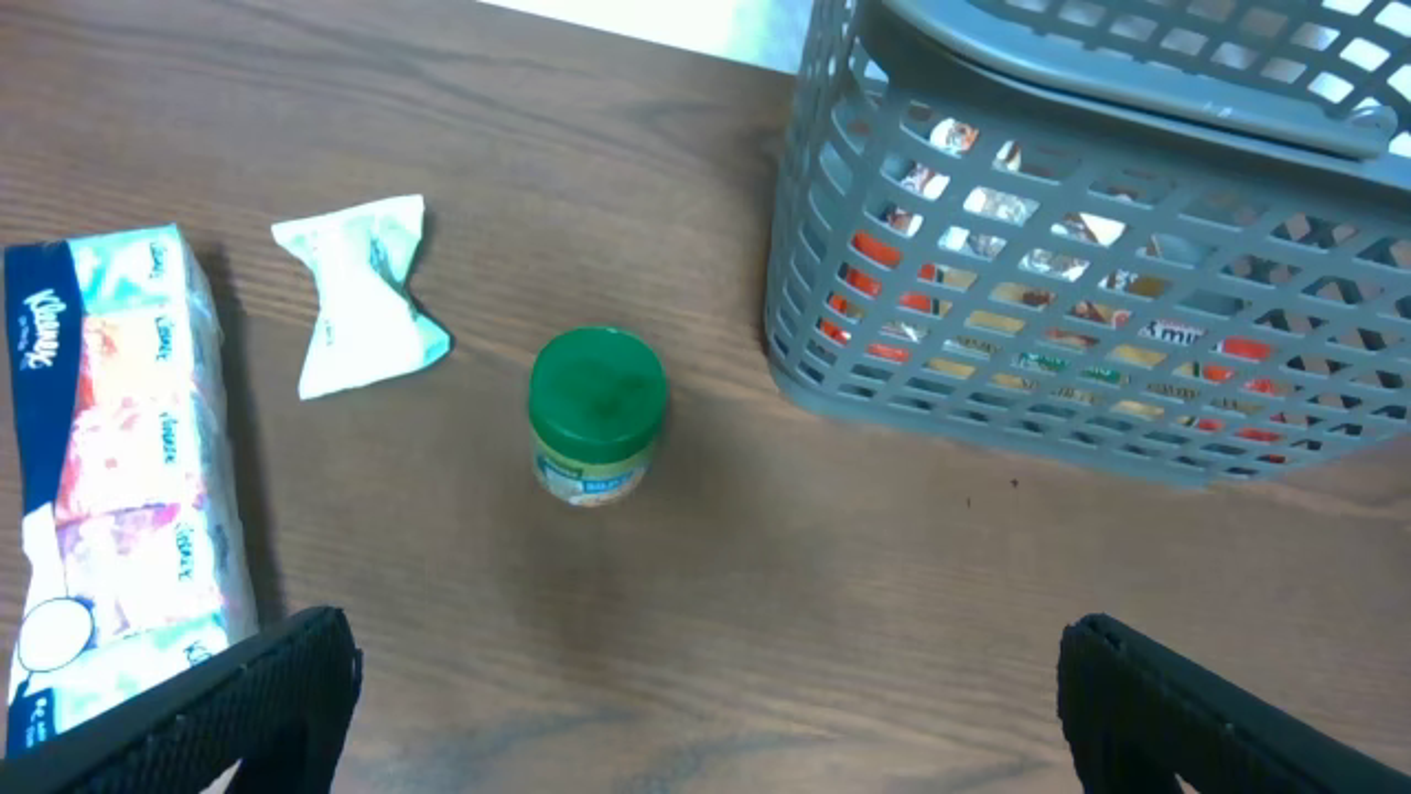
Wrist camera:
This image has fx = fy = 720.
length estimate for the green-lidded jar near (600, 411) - 96mm
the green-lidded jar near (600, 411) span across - 64mm
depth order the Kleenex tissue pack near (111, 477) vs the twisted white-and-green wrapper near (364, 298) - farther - the twisted white-and-green wrapper
